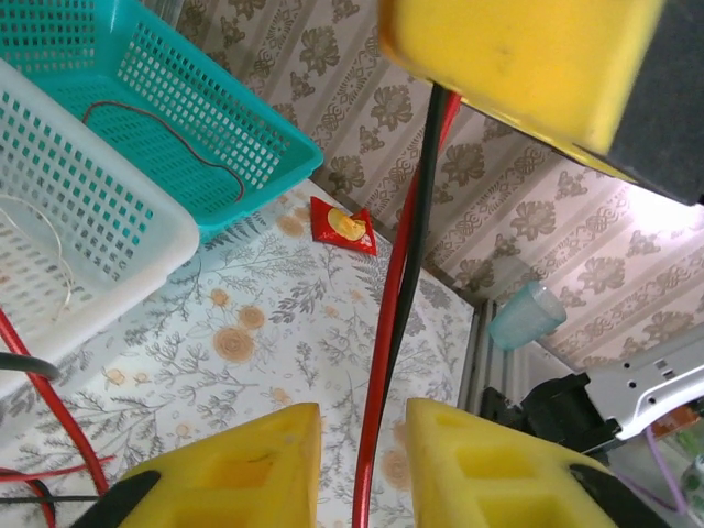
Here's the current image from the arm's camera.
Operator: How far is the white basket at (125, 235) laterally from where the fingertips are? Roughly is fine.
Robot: left: 19 centimeters
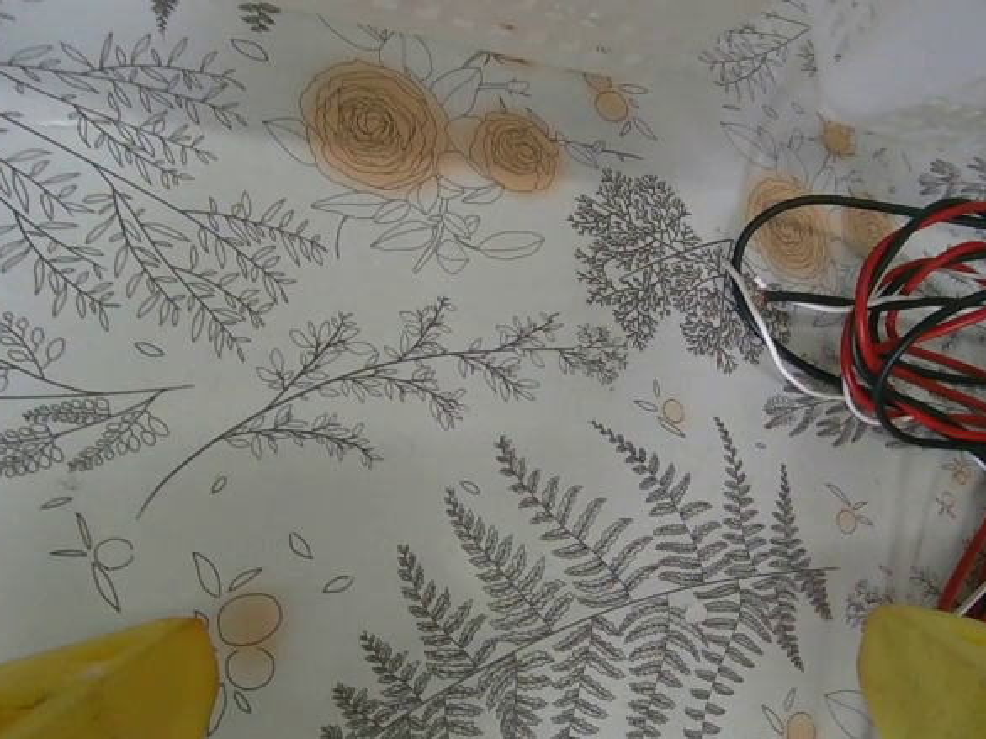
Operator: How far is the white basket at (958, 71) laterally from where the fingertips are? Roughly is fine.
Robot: right: 14 centimeters
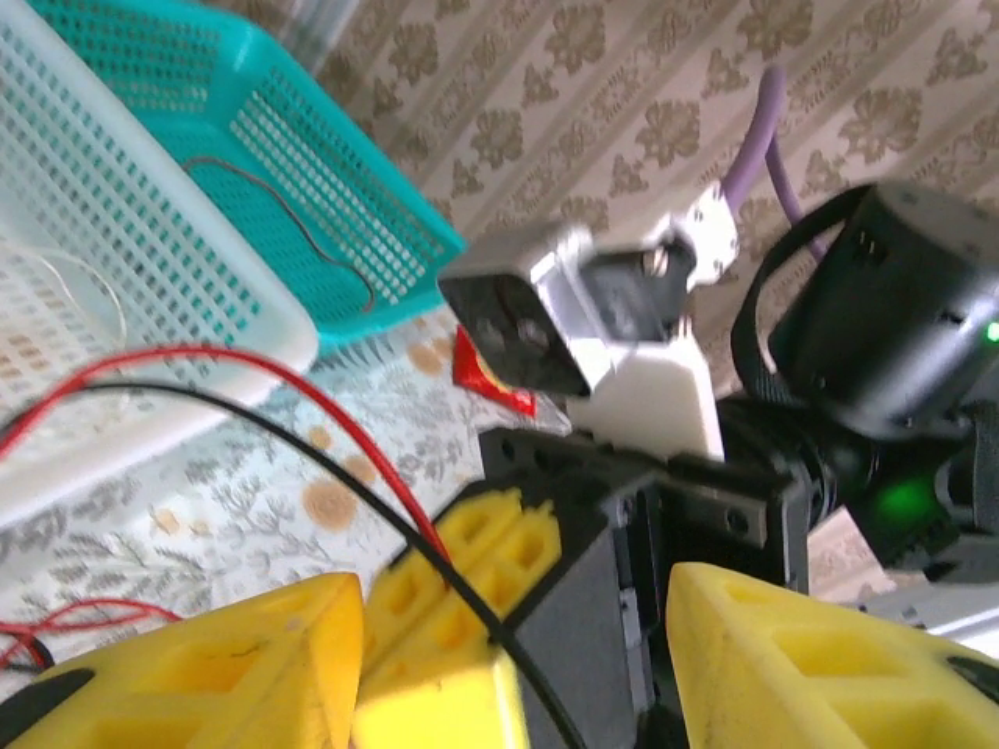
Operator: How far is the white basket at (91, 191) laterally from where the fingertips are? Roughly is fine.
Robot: left: 26 centimeters
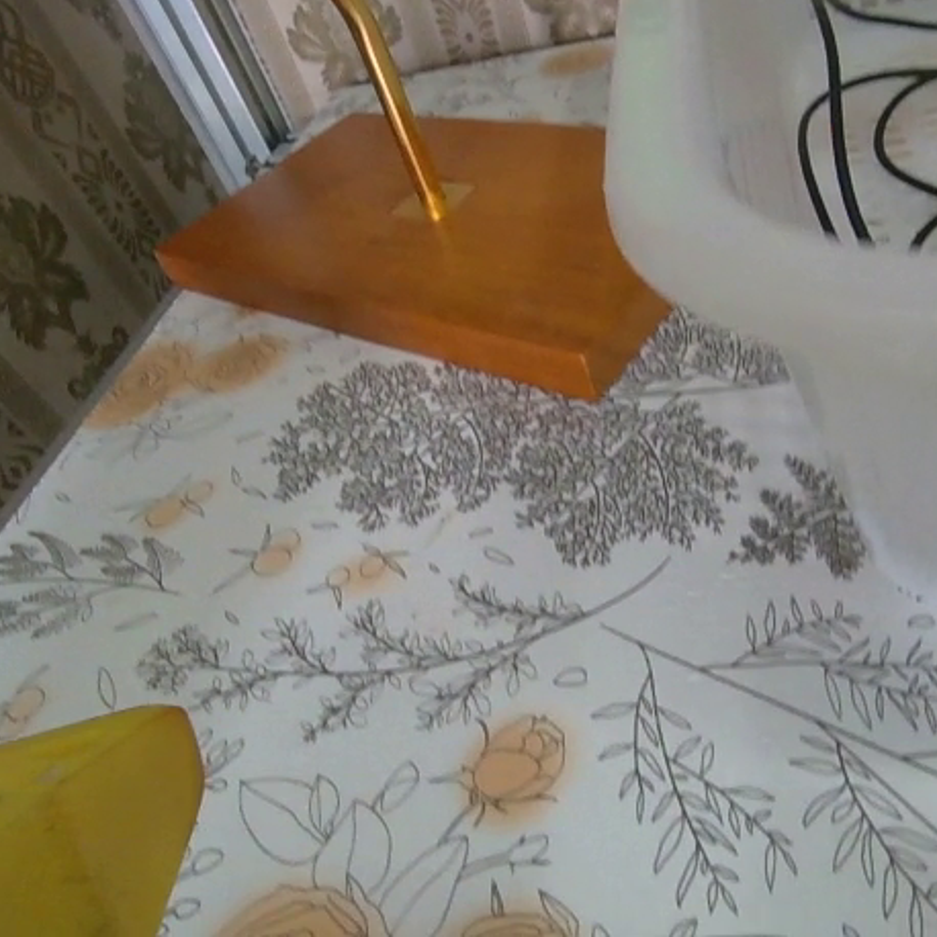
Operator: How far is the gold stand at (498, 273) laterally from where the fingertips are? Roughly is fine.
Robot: left: 3 centimeters
